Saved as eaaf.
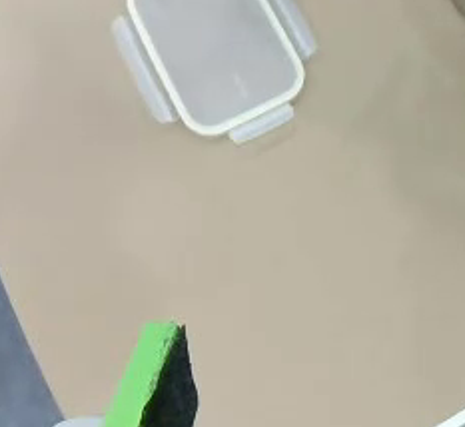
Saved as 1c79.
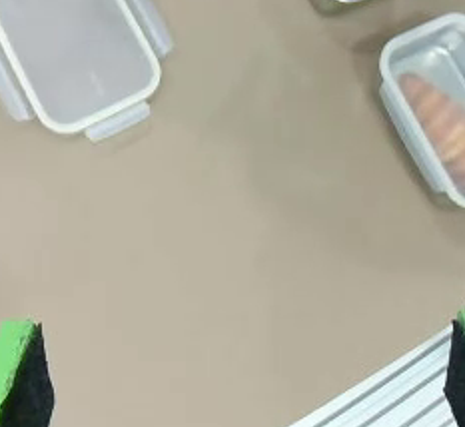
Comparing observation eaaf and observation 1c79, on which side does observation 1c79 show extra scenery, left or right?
Right

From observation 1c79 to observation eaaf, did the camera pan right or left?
Left

